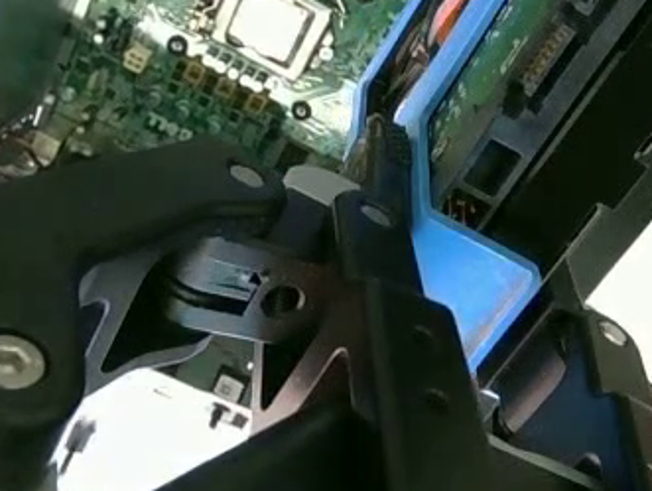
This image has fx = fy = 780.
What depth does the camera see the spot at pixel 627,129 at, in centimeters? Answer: 13.0 cm
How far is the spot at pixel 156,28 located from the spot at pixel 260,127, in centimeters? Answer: 7.6 cm
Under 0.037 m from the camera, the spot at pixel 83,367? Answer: no
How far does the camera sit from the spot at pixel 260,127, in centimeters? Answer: 45.0 cm
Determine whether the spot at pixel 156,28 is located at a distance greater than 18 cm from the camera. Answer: yes
